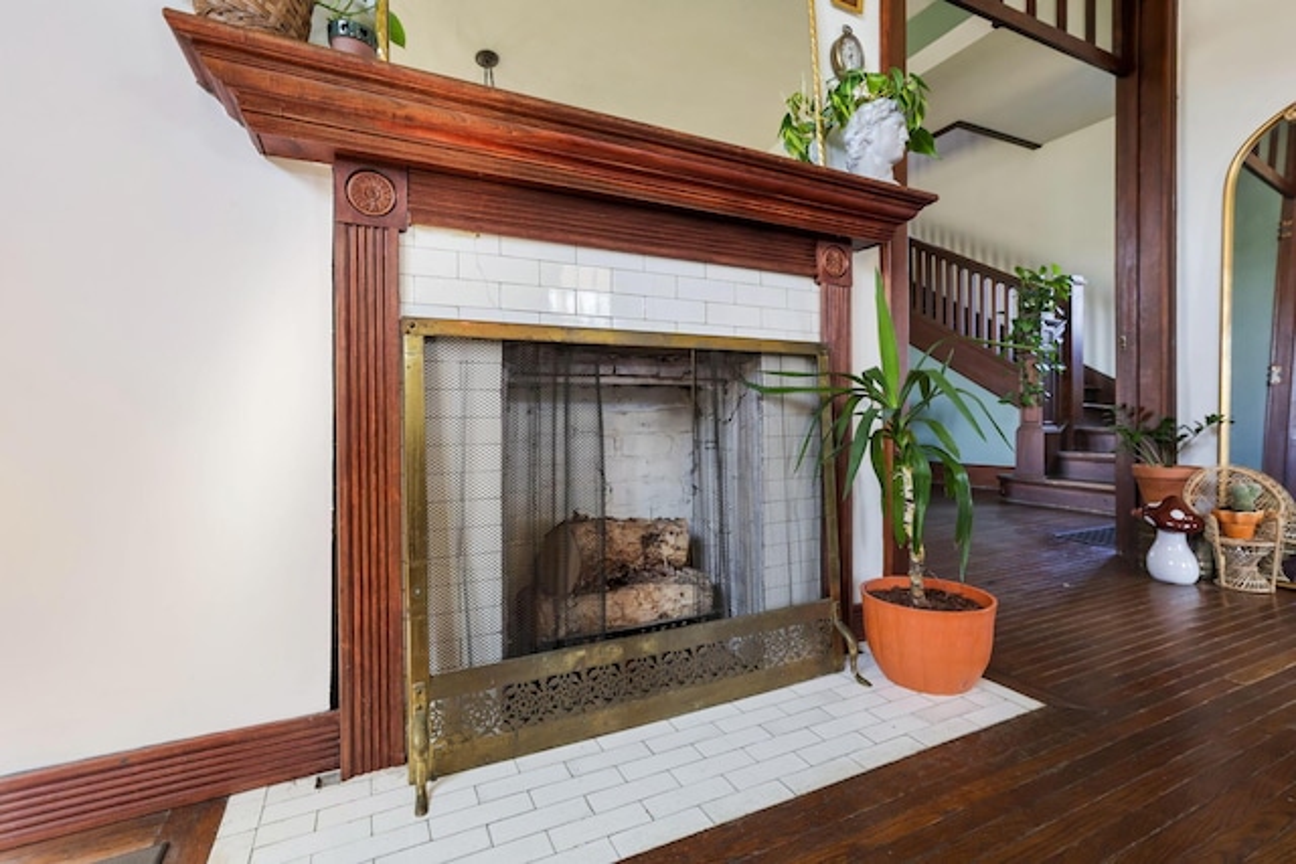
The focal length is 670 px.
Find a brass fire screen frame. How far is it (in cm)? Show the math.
Location: (610, 664)
Edges: (408, 628), (837, 599)
Apparent size = sqrt((837 - 408)^2 + (628 - 599)^2) = 430 px
Real size: about 87.6 cm
Distance from the camera = focal length * real size / apparent size = 670 * 87.6 / 430 = 136.5 cm
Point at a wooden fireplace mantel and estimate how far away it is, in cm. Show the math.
Location: (515, 136)
Edges: (193, 69), (910, 215)
Apparent size = sqrt((910 - 193)^2 + (215 - 69)^2) = 732 px
Real size: about 134.9 cm
Distance from the camera = focal length * real size / apparent size = 670 * 134.9 / 732 = 123.5 cm
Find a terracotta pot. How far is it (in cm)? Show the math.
Location: (930, 638)
Edges: (865, 620), (989, 654)
Apparent size = sqrt((989 - 865)^2 + (654 - 620)^2) = 129 px
Real size: about 28.6 cm
Distance from the camera = focal length * real size / apparent size = 670 * 28.6 / 129 = 148.5 cm
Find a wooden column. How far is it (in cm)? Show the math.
Location: (369, 464)
Edges: (369, 166), (369, 767)
Apparent size = 767 - 166 = 601 px
Real size: about 111.9 cm
Distance from the camera = focal length * real size / apparent size = 670 * 111.9 / 601 = 124.7 cm
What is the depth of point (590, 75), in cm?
163.7
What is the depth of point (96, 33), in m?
1.115
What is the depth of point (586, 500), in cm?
145.1
